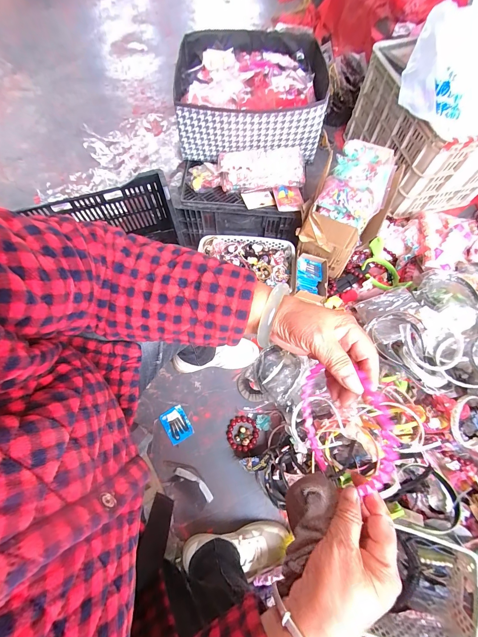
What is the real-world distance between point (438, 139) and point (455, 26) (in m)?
0.228

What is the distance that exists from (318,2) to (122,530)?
226.5 cm

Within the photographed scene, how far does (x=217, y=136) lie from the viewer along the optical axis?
0.755m

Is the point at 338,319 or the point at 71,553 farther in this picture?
the point at 338,319

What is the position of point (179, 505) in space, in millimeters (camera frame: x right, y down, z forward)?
(-146, 459, 668)

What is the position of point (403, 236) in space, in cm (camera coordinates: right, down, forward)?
(54.5, -27.3, 90.3)

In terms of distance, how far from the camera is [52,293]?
220mm

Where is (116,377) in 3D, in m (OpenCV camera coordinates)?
(-0.159, 0.077, 0.353)

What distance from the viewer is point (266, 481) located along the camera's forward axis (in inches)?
24.91

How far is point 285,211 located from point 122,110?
116.0 centimetres

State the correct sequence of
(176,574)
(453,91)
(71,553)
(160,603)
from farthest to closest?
(453,91)
(176,574)
(160,603)
(71,553)

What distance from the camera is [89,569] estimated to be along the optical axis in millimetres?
188

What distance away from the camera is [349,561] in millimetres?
214

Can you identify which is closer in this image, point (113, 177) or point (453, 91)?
point (453, 91)

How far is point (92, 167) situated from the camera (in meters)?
1.086

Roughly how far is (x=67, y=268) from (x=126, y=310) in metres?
0.069

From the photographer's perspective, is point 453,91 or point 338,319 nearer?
point 338,319

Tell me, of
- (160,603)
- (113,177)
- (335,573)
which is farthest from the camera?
(113,177)

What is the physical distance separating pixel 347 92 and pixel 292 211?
870mm

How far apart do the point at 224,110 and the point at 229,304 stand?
64.7cm

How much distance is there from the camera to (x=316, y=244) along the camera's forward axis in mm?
771

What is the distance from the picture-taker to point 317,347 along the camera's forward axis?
0.250m

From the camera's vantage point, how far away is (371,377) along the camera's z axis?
0.253 meters
